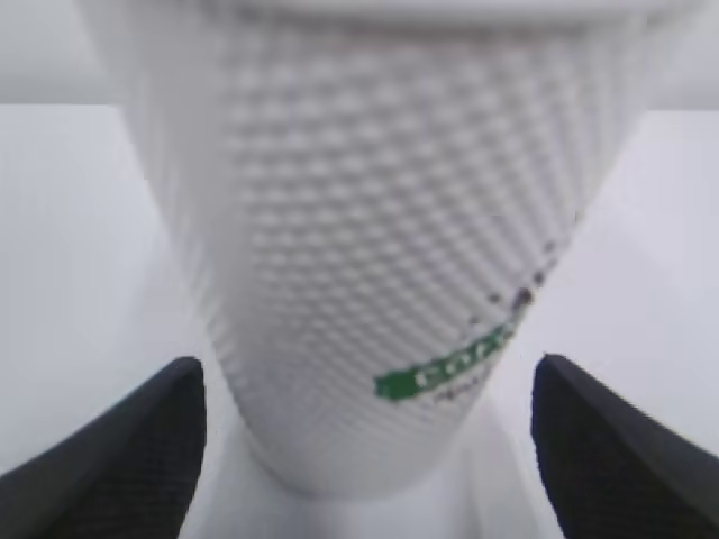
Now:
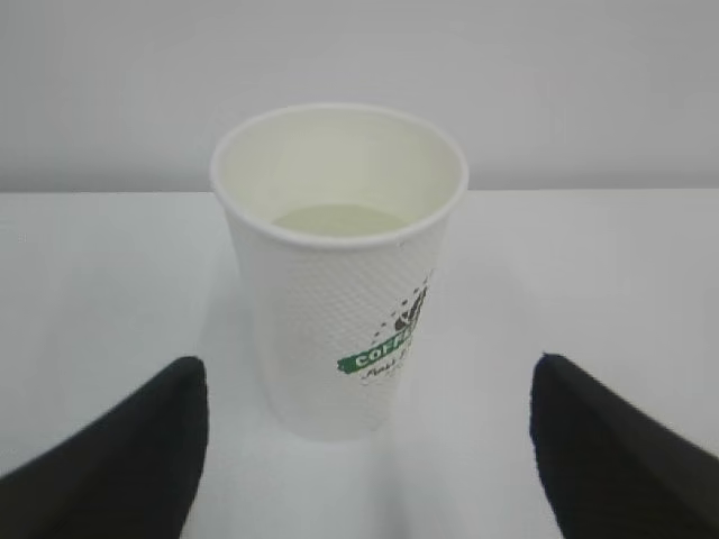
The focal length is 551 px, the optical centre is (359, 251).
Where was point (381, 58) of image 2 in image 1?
out of view
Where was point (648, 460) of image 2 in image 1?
on the gripper
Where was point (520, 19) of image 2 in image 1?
out of view
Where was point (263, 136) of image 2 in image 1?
out of view
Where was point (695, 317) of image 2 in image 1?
out of view
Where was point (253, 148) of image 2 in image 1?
out of view
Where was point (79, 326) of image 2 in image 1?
out of view
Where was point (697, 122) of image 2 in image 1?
out of view
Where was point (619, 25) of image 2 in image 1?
out of view
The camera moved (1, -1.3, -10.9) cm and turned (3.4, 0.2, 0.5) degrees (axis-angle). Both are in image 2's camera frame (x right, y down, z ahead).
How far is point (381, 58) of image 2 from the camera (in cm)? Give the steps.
Same point in image 1: out of view, so can't triangulate
Depth by eye ≈ 34.3 cm
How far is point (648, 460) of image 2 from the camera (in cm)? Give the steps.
Same point in image 1: it moves with the camera, so can't triangulate
Depth by eye ≈ 7.4 cm
